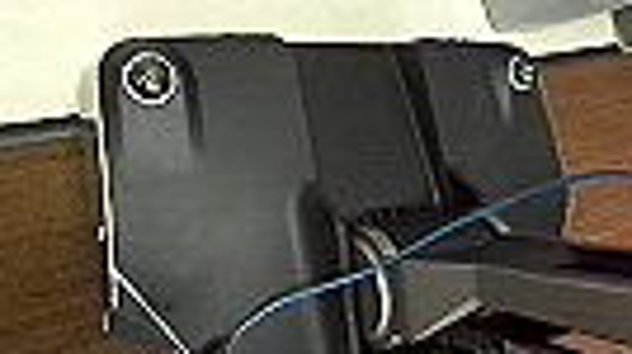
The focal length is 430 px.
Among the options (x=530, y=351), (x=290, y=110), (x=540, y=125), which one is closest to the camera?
(x=530, y=351)

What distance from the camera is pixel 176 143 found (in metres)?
0.44

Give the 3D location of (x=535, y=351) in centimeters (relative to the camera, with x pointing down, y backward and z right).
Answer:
(12.7, -31.9, 15.9)

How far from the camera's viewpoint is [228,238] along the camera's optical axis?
0.44 meters

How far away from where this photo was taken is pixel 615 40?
117.6cm

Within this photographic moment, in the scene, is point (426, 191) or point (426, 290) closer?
point (426, 290)

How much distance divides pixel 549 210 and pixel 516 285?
1.249 ft

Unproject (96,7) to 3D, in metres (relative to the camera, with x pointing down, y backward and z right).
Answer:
(-0.266, -0.654, -0.344)

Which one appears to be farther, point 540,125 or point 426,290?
point 540,125

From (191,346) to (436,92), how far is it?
437 millimetres

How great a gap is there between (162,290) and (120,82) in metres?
0.21

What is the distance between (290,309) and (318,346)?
48mm

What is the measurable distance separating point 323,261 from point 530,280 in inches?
8.27

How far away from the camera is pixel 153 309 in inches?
15.91

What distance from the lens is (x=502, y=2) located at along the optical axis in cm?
97.9

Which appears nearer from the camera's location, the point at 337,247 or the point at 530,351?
the point at 530,351

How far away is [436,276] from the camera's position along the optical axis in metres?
0.36

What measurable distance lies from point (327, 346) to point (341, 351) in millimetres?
15

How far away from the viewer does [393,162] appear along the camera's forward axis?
0.57 meters

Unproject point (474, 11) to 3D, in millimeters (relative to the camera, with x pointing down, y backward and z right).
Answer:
(-374, -974, 356)

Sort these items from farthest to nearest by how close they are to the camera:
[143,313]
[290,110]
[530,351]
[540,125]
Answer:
[540,125]
[290,110]
[143,313]
[530,351]

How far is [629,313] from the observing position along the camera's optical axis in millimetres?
252

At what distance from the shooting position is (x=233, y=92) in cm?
47.2
